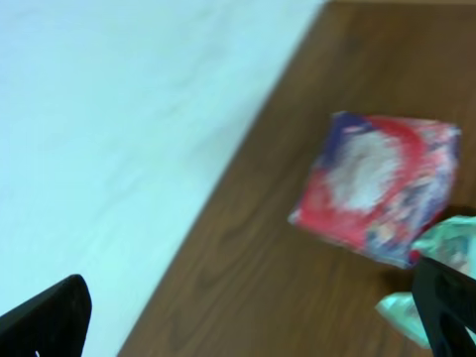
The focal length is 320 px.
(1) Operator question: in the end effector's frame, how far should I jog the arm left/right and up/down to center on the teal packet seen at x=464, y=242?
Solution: 18.3 cm right, 8.8 cm down
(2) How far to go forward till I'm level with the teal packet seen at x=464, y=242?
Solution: 14.7 cm
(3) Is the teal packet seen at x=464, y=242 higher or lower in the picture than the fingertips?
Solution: higher
